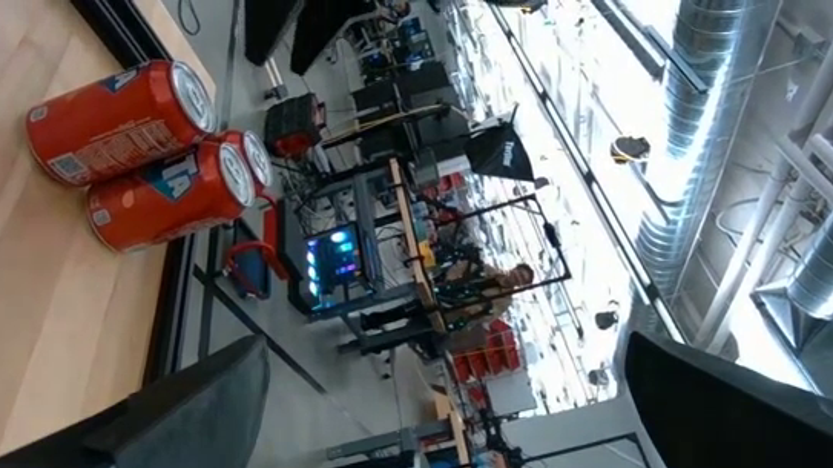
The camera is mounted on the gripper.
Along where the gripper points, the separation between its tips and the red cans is 28.2cm.
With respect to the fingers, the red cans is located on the left.
